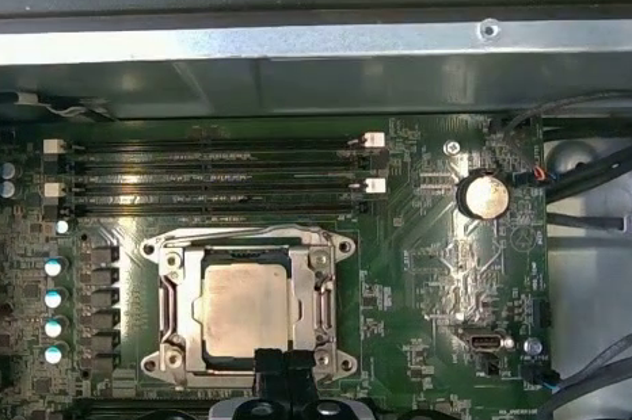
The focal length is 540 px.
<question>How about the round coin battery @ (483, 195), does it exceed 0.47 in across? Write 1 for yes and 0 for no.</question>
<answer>1</answer>
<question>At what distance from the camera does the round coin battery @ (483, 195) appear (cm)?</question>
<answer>Approx. 25.0 cm</answer>
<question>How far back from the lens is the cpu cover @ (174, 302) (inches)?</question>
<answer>Approx. 10.0 in</answer>
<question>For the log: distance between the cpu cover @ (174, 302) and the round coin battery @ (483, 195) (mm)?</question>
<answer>Approx. 153 mm</answer>
